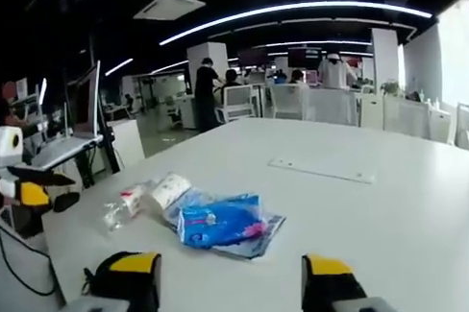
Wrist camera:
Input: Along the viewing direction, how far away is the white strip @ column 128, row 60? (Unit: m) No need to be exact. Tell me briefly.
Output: I'd estimate 4.7 metres.
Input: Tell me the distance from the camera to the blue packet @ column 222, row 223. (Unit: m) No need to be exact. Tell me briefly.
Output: That's 0.3 metres.
